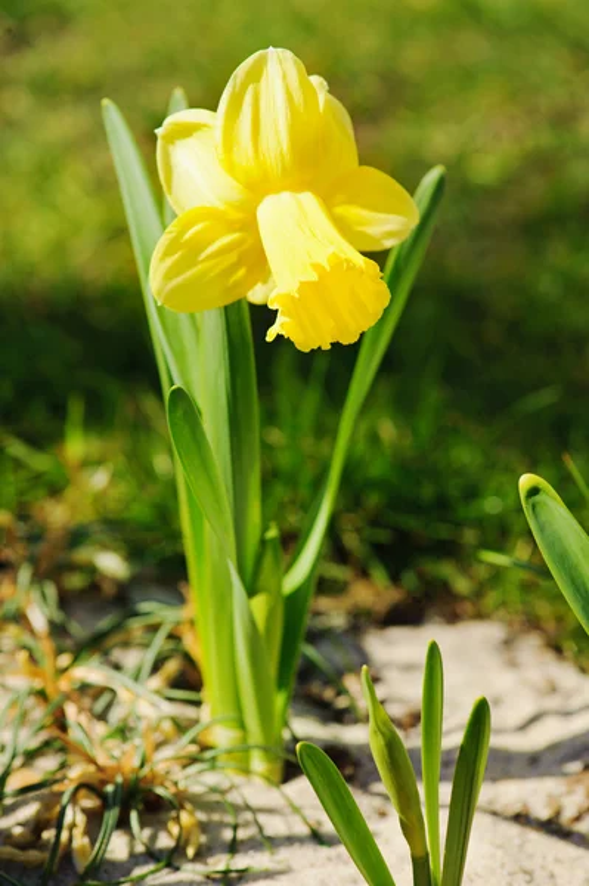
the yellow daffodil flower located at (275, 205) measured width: 3 in
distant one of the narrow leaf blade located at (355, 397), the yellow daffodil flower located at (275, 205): The narrow leaf blade
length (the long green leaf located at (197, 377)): 8 in
